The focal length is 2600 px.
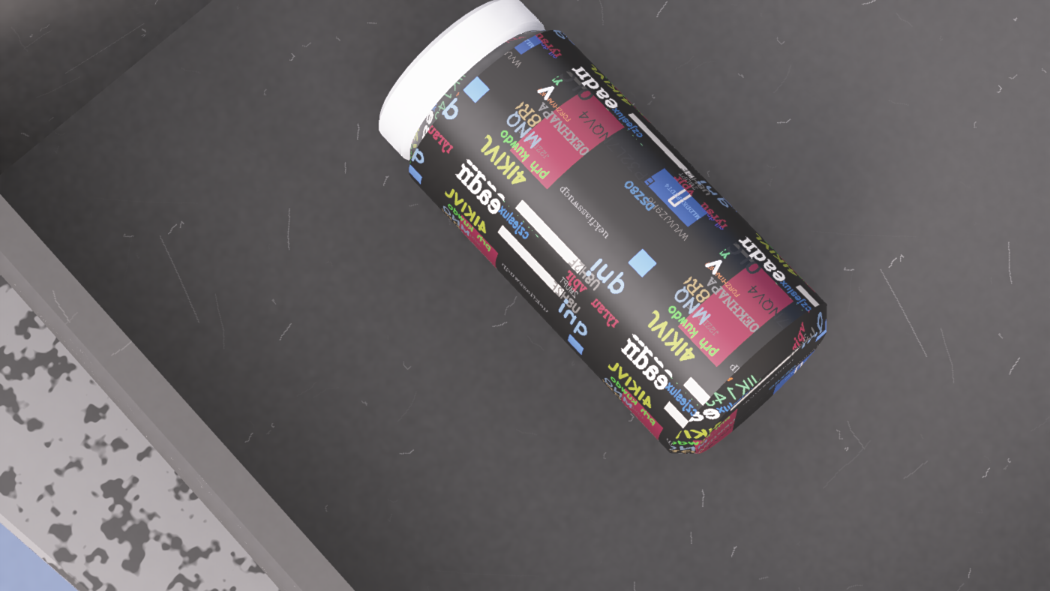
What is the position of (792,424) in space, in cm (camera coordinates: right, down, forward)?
(8.9, 4.3, 86.4)

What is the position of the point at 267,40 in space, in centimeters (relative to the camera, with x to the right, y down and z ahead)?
(-8.9, -8.8, 90.2)

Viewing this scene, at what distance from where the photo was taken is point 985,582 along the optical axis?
85.0 cm

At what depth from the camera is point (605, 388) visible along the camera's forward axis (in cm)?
86.8

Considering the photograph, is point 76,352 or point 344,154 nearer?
point 76,352

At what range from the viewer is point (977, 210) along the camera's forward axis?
884 millimetres

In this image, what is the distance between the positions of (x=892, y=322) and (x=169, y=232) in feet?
0.81

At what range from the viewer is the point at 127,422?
34.19 inches

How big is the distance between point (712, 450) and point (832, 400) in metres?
0.04

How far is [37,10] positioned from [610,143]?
0.18m

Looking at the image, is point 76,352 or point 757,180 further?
point 757,180

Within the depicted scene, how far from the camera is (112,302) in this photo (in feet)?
2.88

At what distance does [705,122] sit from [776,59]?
0.03 m

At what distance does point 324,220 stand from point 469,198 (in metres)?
0.07

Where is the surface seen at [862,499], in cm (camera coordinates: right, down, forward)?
(11.1, 6.7, 85.7)

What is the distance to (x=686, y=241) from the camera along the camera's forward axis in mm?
811

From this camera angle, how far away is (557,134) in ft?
2.69

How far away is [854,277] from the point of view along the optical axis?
87.8 cm

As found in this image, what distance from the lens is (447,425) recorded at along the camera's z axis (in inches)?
34.04

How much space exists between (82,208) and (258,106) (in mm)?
69

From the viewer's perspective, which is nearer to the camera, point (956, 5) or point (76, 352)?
point (76, 352)
